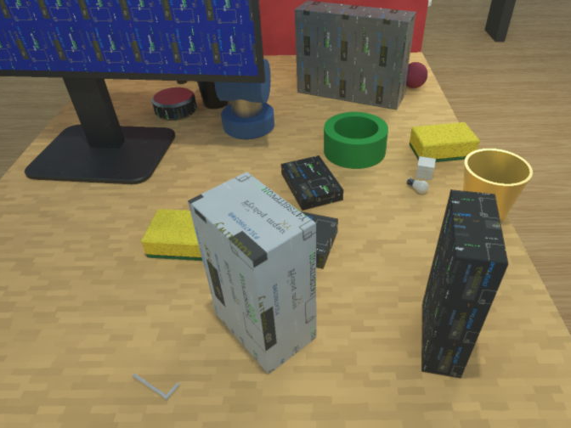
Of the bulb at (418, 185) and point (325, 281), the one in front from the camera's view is point (325, 281).
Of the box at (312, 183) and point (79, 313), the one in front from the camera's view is point (79, 313).
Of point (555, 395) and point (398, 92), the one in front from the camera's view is point (555, 395).
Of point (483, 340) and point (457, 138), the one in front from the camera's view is point (483, 340).
